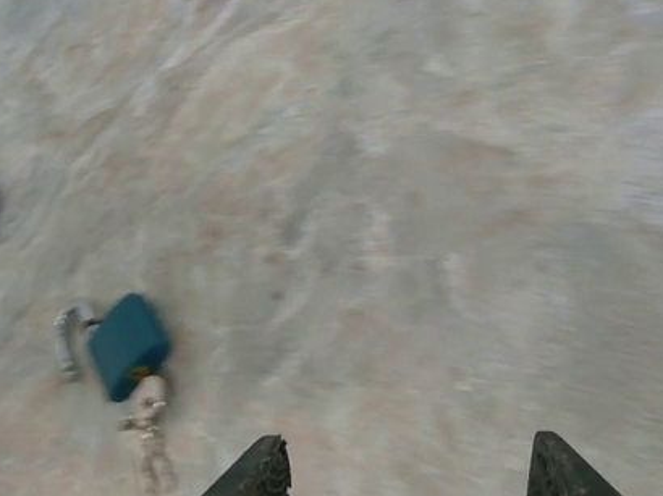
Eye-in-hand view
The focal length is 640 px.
Treating the picture as a map oriented with south at the top, which is further south: the blue padlock at <130, 343> or the key at <149, 435>? the blue padlock
Shifting the gripper to the camera's left: is that moving closer to the blue padlock at <130, 343>? yes
Which side edge of the image is the key at <149, 435> close to, left or right? left
Would you need to add to the key at <149, 435>'s x-coordinate to reach the centre's x? yes
